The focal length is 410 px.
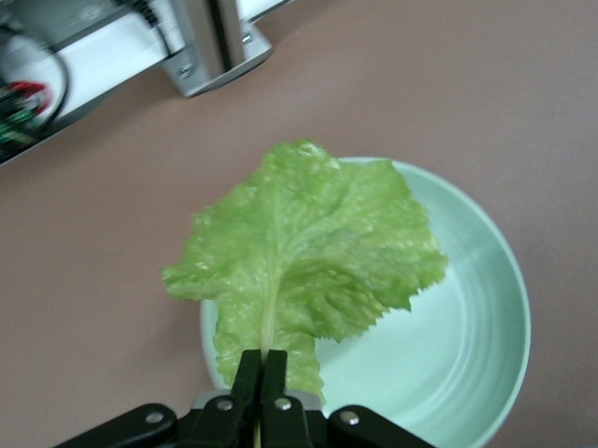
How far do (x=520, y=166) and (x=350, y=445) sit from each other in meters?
0.274

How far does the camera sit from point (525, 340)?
239 millimetres

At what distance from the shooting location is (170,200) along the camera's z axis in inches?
11.67

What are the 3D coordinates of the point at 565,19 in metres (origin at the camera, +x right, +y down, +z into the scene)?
(0.227, -0.175, 0.354)

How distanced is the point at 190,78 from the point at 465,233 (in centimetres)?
24.1

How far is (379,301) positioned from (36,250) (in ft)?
0.817

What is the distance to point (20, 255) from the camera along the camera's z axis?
282 mm

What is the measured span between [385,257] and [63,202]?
247mm

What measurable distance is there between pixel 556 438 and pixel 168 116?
348 millimetres

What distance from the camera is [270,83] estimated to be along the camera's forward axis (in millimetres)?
331

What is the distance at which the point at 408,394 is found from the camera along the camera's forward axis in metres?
0.246

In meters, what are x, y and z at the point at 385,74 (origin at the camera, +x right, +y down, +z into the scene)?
(0.071, -0.122, 0.334)

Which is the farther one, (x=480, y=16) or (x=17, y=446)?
(x=480, y=16)

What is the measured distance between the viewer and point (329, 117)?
32.1cm

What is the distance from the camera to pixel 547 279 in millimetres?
278

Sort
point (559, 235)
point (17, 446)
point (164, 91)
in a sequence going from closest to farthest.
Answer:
point (17, 446)
point (559, 235)
point (164, 91)

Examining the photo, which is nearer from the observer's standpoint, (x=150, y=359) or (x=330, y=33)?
(x=150, y=359)

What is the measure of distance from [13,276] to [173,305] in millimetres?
118

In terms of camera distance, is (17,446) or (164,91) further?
(164,91)

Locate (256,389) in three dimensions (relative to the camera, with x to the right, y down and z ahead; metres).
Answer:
(-0.014, 0.056, 0.135)

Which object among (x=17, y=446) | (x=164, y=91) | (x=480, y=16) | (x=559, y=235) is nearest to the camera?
(x=17, y=446)

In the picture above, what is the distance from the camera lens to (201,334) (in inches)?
10.28

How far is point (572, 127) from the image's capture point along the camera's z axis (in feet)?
1.045
